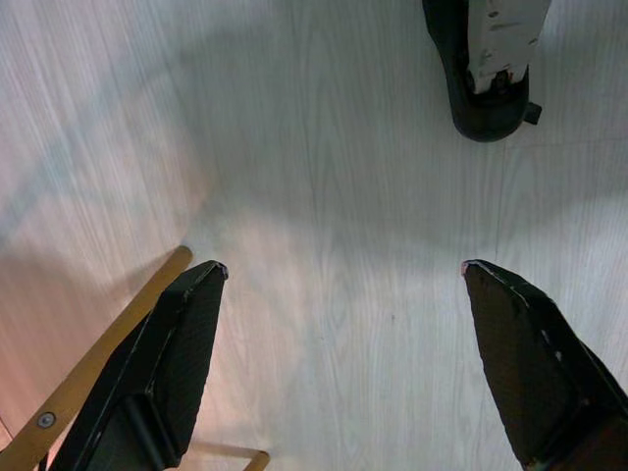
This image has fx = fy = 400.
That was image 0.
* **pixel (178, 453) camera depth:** 75 mm
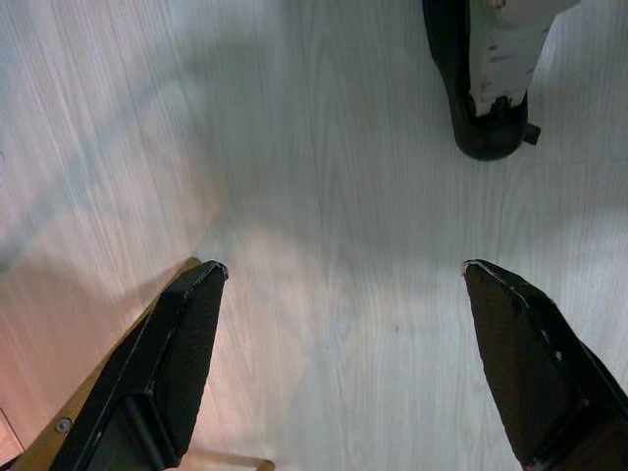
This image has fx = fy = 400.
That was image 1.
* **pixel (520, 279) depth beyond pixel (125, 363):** 20 mm
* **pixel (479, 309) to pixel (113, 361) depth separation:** 32 mm
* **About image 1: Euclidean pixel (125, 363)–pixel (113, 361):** 2 mm
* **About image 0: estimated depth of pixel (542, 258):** 455 mm
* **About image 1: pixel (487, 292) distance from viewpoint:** 96 mm
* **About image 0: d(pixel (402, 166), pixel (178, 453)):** 389 mm
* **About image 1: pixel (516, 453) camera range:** 82 mm
